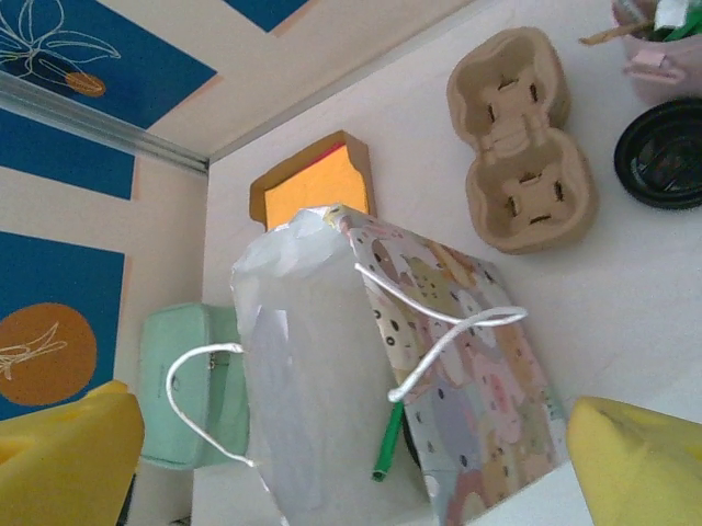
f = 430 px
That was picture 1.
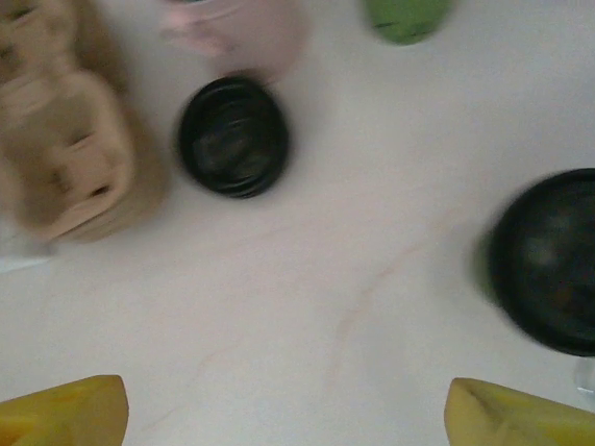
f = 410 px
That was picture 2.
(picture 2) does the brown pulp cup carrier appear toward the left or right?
left

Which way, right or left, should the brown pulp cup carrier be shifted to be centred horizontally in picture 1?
left

